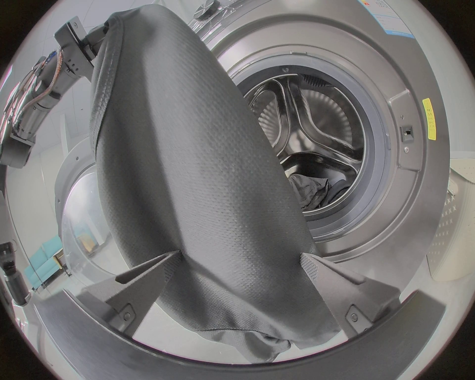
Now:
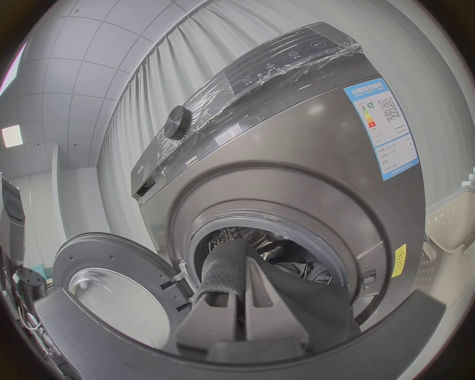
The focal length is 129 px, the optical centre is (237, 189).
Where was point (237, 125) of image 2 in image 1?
out of view
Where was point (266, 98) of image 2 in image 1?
out of view
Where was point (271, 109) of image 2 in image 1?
out of view
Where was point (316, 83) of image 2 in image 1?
out of view
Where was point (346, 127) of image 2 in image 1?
out of view
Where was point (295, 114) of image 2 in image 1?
out of view
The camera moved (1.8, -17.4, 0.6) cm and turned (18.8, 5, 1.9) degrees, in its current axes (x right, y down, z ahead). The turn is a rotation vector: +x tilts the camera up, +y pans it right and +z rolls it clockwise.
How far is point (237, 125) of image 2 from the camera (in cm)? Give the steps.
Match in image 1: out of view, so can't triangulate
Depth: about 15.6 cm
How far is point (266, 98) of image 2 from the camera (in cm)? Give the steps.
Match in image 1: out of view, so can't triangulate
Depth: about 13.2 cm
